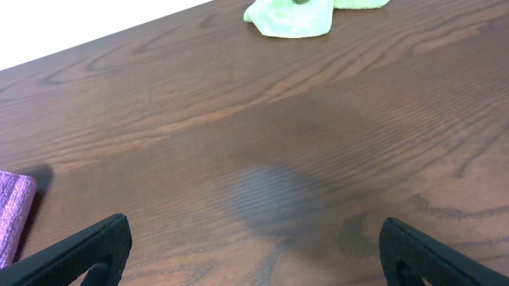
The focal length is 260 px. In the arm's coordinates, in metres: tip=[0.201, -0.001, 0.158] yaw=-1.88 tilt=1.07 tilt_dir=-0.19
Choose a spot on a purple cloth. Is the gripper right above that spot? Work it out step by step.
Purple cloth: at (17, 183)
Going straight down, the gripper lands: below the picture
Gap right in the picture ≈ -0.325 m
Gap up in the picture ≈ 0.113 m
Picture right, in the arm's axes = (cos(yaw), sin(yaw)) = (cos(-1.88), sin(-1.88)) = (-0.304, -0.953)
Picture up, in the arm's axes = (-sin(yaw), cos(yaw)) = (0.953, -0.304)
Move = gap right × picture right + gap up × picture up = -0.325 × (-0.304, -0.953) + 0.113 × (0.953, -0.304) = (0.206, 0.275) m
New position = tip + move = (0.201, -0.001) + (0.206, 0.275) = (0.407, 0.274) m
Length of the move = √(0.206² + 0.275²) = 0.344 m
Lined up (within 0.02 m)? 0.344 ≥ 0.02, so no
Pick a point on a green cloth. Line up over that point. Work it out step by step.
Green cloth: at (283, 19)
Going straight down, the gripper lands: below the picture
Gap right in the picture ≈ 0.020 m
Gap up in the picture ≈ 0.404 m
Picture right, in the arm's axes = (cos(yaw), sin(yaw)) = (cos(-1.88), sin(-1.88)) = (-0.304, -0.953)
Picture up, in the arm's axes = (-sin(yaw), cos(yaw)) = (0.953, -0.304)
Move = gap right × picture right + gap up × picture up = 0.020 × (-0.304, -0.953) + 0.404 × (0.953, -0.304) = (0.379, -0.142) m
New position = tip + move = (0.201, -0.001) + (0.379, -0.142) = (0.580, -0.143) m
Length of the move = √(0.379² + (-0.142)²) = 0.405 m
Lined up before moving (within 0.02 m)? 0.405 ≥ 0.02, so no
